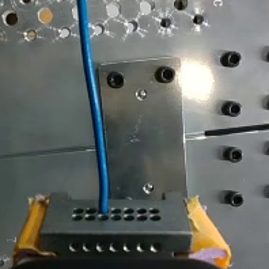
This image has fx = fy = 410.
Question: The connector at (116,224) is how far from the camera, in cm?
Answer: The connector at (116,224) sits about 10.9 cm away.

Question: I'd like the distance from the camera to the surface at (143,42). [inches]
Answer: Approximately 9.8 in.

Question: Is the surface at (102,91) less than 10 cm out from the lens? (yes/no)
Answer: no

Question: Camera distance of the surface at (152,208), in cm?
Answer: 11.8 cm.

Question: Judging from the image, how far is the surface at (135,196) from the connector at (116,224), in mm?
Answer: Just about 151 mm.

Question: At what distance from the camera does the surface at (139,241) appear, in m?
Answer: Looks like 0.108 m.

